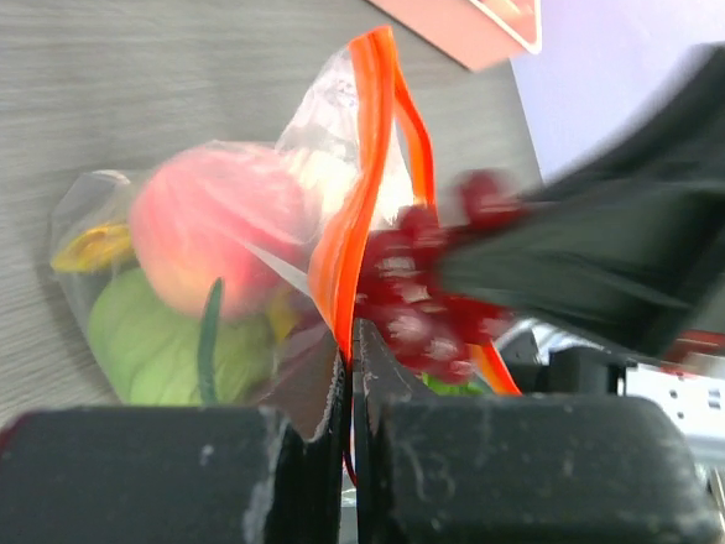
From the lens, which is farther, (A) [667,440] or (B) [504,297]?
(B) [504,297]

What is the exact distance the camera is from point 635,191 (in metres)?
0.146

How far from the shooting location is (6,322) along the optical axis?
0.262 metres

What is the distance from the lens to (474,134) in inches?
23.41

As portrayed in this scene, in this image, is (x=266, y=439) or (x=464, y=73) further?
(x=464, y=73)

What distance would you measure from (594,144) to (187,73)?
0.554 m

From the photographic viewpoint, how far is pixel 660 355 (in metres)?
0.160

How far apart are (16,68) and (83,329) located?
0.512 ft

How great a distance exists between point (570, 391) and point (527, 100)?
0.439m

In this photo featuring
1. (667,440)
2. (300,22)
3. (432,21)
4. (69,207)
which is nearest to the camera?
(667,440)

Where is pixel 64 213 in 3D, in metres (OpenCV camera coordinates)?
(-0.176, -0.035, 0.285)

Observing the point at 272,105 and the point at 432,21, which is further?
the point at 432,21

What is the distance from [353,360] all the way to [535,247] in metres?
0.078

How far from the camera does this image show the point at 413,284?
0.548 feet

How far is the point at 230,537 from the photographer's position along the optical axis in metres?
0.029

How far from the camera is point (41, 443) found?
32 millimetres

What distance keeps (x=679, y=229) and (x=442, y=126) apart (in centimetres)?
42.9

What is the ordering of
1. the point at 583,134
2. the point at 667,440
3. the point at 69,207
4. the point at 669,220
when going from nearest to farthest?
the point at 667,440 → the point at 669,220 → the point at 69,207 → the point at 583,134

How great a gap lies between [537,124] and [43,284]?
651 mm

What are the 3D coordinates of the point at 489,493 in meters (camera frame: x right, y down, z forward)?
(0.008, 0.014, 0.030)

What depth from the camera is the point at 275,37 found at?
407 millimetres

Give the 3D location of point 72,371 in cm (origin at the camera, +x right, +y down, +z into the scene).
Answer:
(-16.8, 5.8, 28.0)

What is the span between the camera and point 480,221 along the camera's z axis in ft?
0.537
